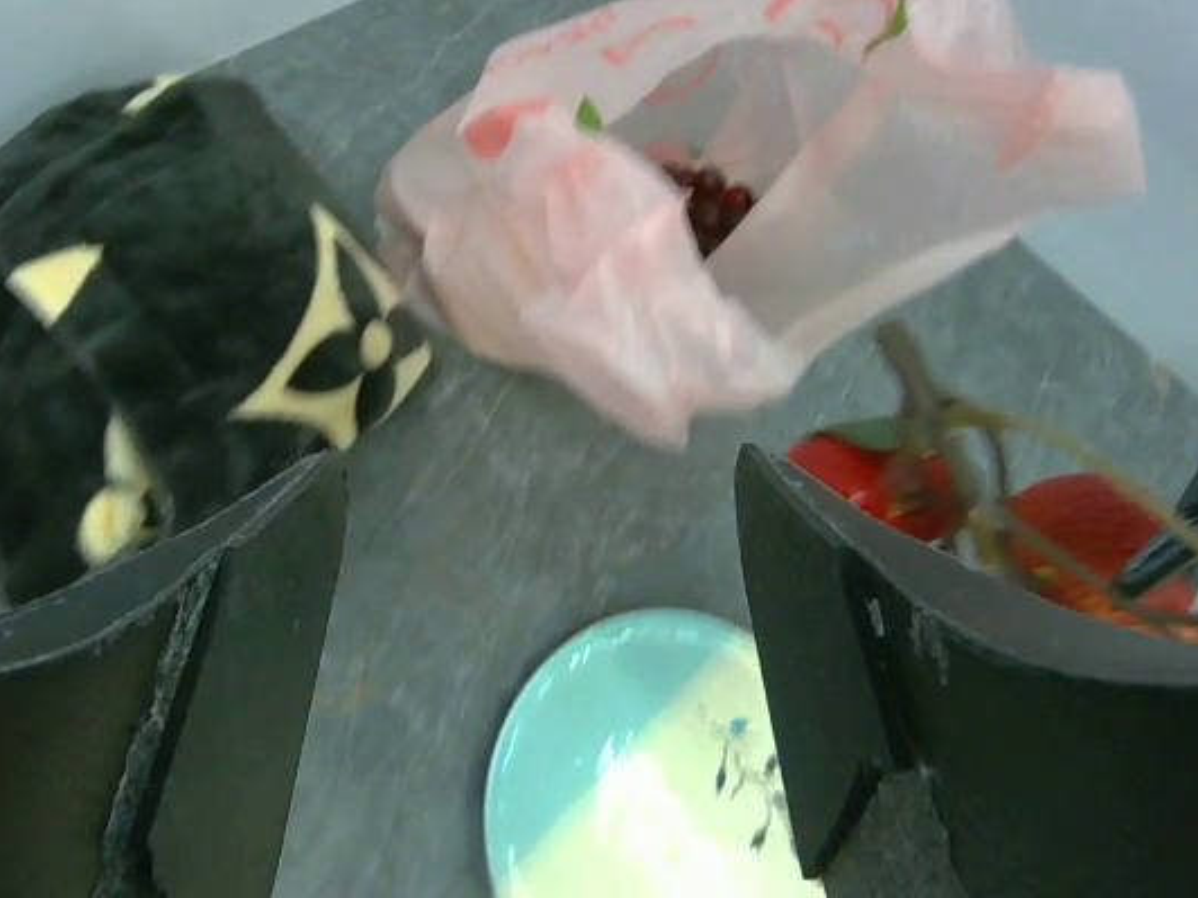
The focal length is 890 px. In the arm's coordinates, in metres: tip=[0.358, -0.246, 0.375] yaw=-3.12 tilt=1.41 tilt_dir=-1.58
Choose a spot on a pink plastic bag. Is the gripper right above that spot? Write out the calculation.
Pink plastic bag: at (899, 160)
Where the gripper would land: (417, 738)
Gap right in the picture ≈ 0.229 m
Gap up in the picture ≈ 0.270 m
Picture right, in the arm's axes = (cos(yaw), sin(yaw)) = (cos(-3.12), sin(-3.12)) = (-1.000, -0.022)
Picture up, in the arm's axes = (-sin(yaw), cos(yaw)) = (0.022, -1.000)
Move = gap right × picture right + gap up × picture up = 0.229 × (-1.000, -0.022) + 0.270 × (0.022, -1.000) = (-0.223, -0.275) m
Goal = tip + move = (0.358, -0.246) + (-0.223, -0.275) = (0.135, -0.521) m
Distance to move = √((-0.223)² + (-0.275)²) = 0.354 m
Lined up (within 0.02 m)? 0.354 ≥ 0.02, so no
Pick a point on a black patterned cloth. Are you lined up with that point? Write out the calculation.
Black patterned cloth: at (138, 313)
Where the gripper would land: (417, 738)
Gap right in the picture ≈ -0.160 m
Gap up in the picture ≈ 0.189 m
Picture right, in the arm's axes = (cos(yaw), sin(yaw)) = (cos(-3.12), sin(-3.12)) = (-1.000, -0.022)
Picture up, in the arm's axes = (-sin(yaw), cos(yaw)) = (0.022, -1.000)
Move = gap right × picture right + gap up × picture up = -0.160 × (-1.000, -0.022) + 0.189 × (0.022, -1.000) = (0.164, -0.185) m
Goal = tip + move = (0.358, -0.246) + (0.164, -0.185) = (0.522, -0.431) m
Distance to move = √(0.164² + (-0.185)²) = 0.247 m
Lined up (within 0.02 m)? 0.247 ≥ 0.02, so no
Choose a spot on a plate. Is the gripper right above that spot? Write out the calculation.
Plate: at (633, 779)
Where the gripper would land: (417, 738)
Gap right in the picture ≈ 0.116 m
Gap up in the picture ≈ -0.019 m
Picture right, in the arm's axes = (cos(yaw), sin(yaw)) = (cos(-3.12), sin(-3.12)) = (-1.000, -0.022)
Picture up, in the arm's axes = (-sin(yaw), cos(yaw)) = (0.022, -1.000)
Move = gap right × picture right + gap up × picture up = 0.116 × (-1.000, -0.022) + (-0.019) × (0.022, -1.000) = (-0.116, 0.016) m
Goal = tip + move = (0.358, -0.246) + (-0.116, 0.016) = (0.242, -0.230) m
Distance to move = √((-0.116)² + 0.016²) = 0.117 m
Lined up (within 0.02 m)? 0.117 ≥ 0.02, so no
